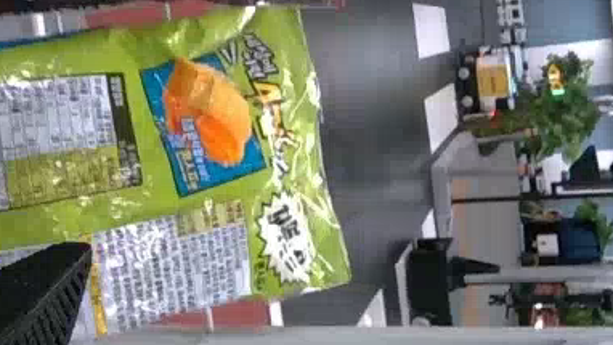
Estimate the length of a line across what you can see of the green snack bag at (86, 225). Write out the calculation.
Actual span ≈ 14.0 cm
Edge pixels: (71, 37), (95, 333)
Apparent span = sqrt((95 - 71)^2 + (333 - 37)^2) = 297 px
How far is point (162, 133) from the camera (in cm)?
30.6
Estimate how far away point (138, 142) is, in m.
0.301
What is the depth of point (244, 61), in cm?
34.2
